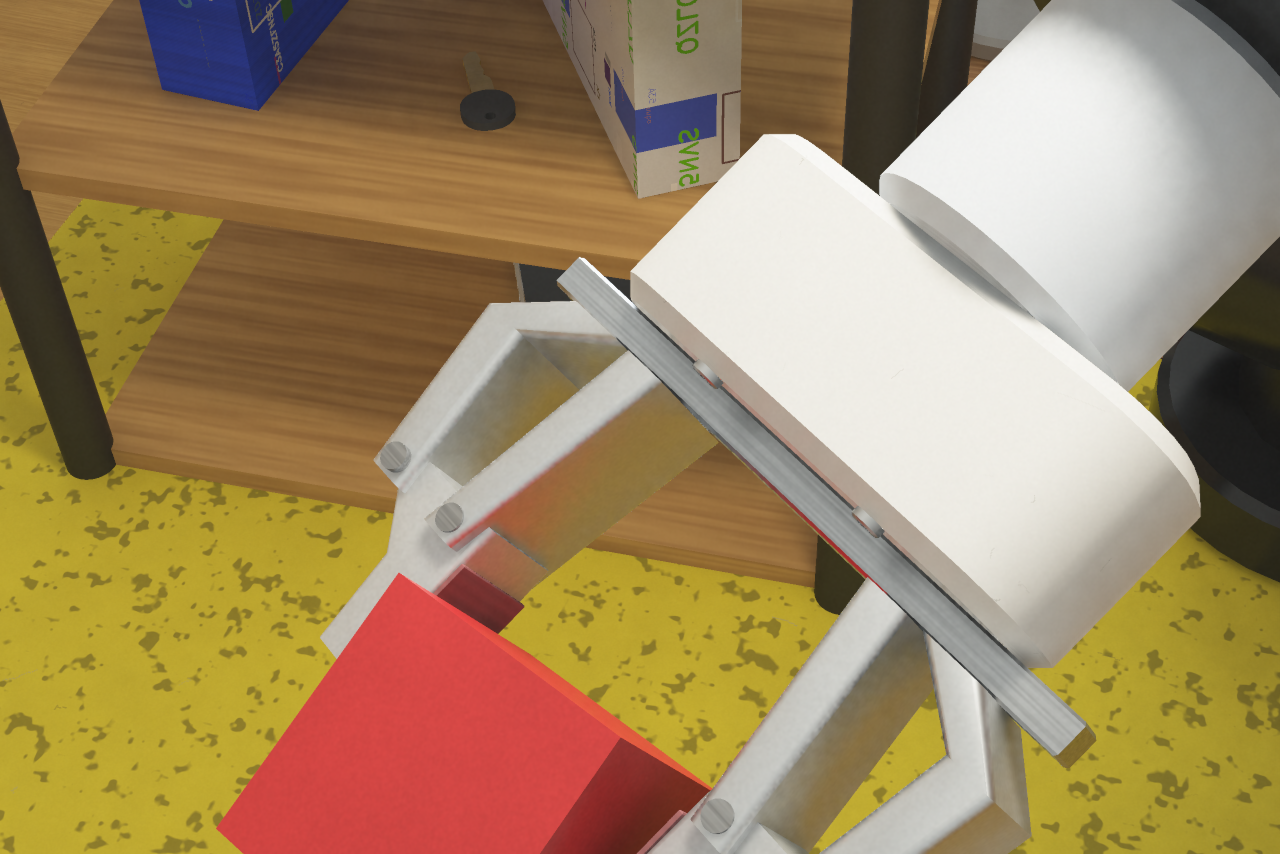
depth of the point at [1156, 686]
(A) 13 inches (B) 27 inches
B

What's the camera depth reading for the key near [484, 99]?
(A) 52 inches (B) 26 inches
B

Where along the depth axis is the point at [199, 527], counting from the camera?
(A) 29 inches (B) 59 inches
A

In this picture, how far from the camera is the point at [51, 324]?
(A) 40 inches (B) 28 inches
B

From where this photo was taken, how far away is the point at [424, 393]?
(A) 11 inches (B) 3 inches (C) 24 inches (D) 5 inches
A

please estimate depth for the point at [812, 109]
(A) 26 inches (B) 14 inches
A

